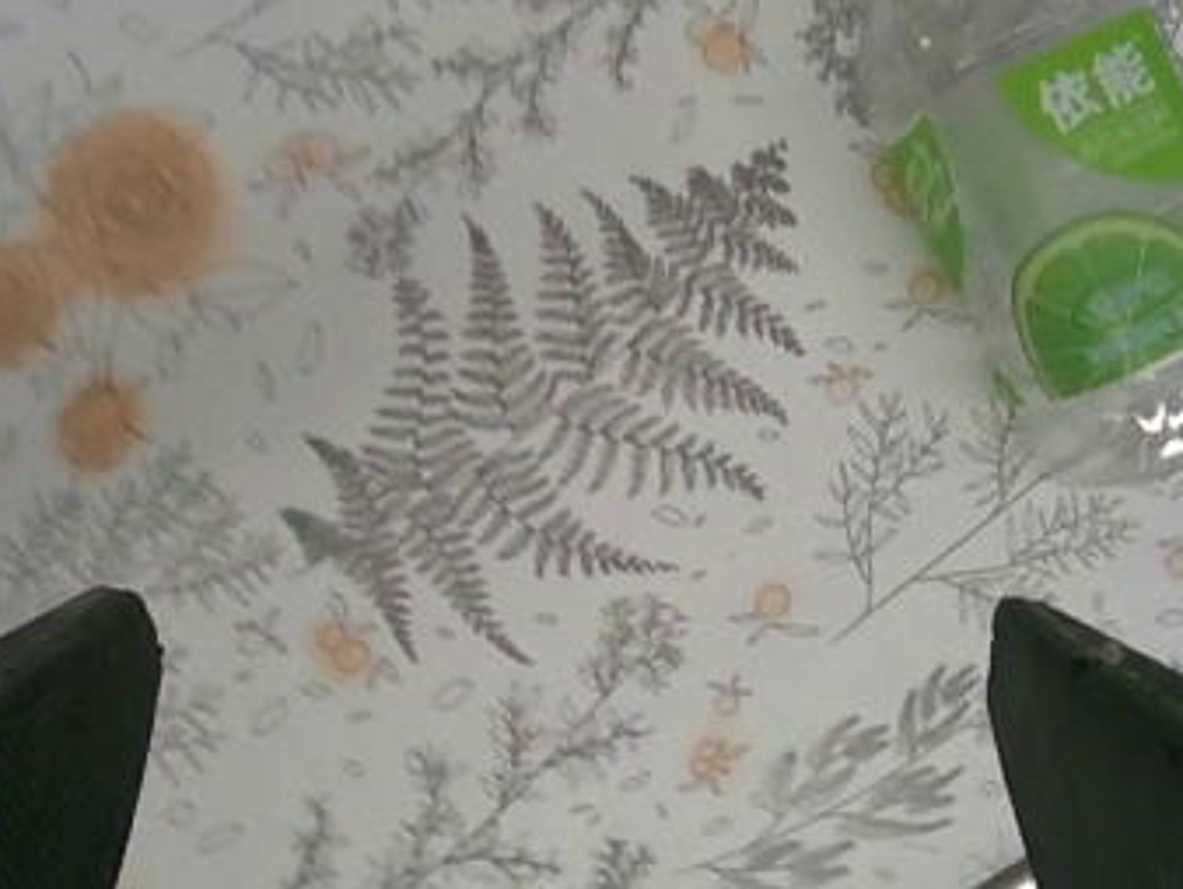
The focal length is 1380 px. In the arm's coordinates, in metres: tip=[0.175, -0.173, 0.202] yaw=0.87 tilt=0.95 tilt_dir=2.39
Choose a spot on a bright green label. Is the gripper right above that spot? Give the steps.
Bright green label: at (1100, 96)
Going straight down, the gripper lands at: (512, 584)
Error right in the image ≈ 0.125 m
Error up in the image ≈ 0.107 m
Image right, in the arm's axes = (cos(yaw), sin(yaw)) = (cos(0.87), sin(0.87)) = (0.645, 0.764)
Image up, in the arm's axes = (-sin(yaw), cos(yaw)) = (-0.764, 0.645)
Move = error right · image right + error up · image up = 0.125 · (0.645, 0.764) + 0.107 · (-0.764, 0.645) = (-0.001, 0.165) m
New position = tip + move = (0.175, -0.173) + (-0.001, 0.165) = (0.174, -0.008) m
Distance to move = √((-0.001)² + 0.165²) = 0.165 m
Lined up (within 0.02 m)? 0.165 ≥ 0.02, so no
